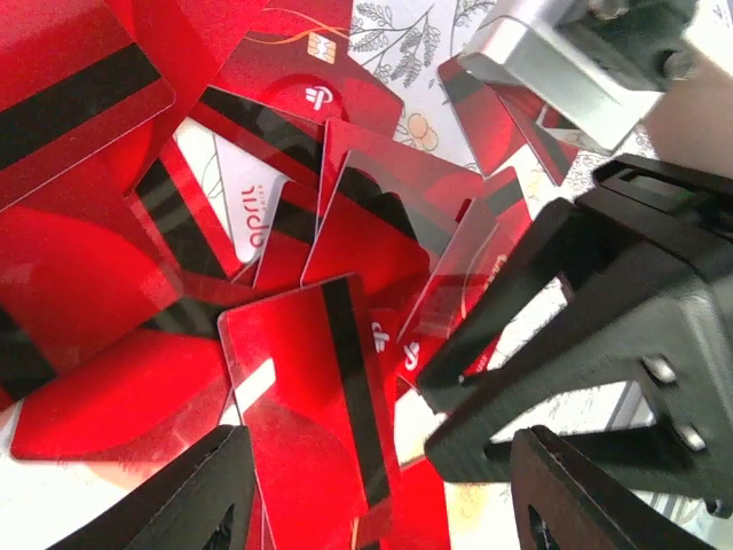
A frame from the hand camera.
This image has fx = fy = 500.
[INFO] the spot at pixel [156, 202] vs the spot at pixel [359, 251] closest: the spot at pixel [156, 202]
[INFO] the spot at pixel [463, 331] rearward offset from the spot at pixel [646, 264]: 50 mm
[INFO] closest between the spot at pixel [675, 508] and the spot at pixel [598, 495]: the spot at pixel [598, 495]
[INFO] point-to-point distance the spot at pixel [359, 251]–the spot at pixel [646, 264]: 95 mm
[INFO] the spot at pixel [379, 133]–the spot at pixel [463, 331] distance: 82 mm
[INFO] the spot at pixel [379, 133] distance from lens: 189 mm
